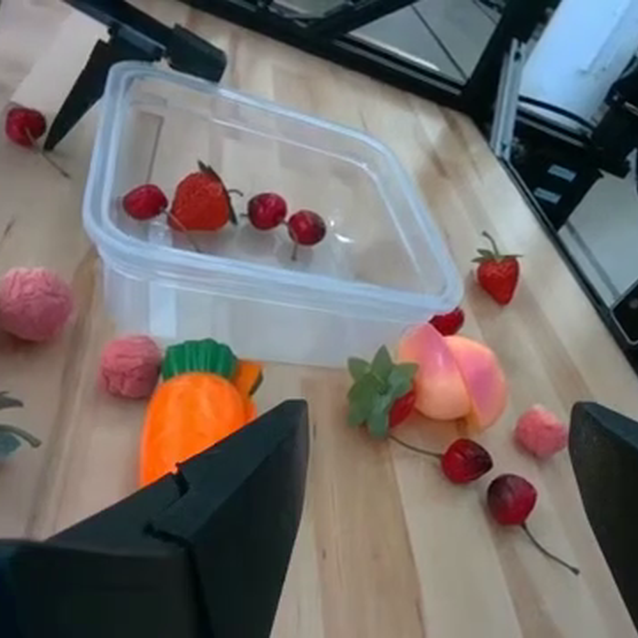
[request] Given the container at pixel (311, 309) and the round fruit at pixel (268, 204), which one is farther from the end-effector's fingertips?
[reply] The round fruit
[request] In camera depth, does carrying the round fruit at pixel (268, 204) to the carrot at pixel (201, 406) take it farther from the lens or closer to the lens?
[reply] Closer
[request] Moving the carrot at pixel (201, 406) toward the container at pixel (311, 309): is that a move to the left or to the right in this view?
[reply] Right
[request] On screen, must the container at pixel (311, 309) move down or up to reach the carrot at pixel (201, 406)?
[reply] Down
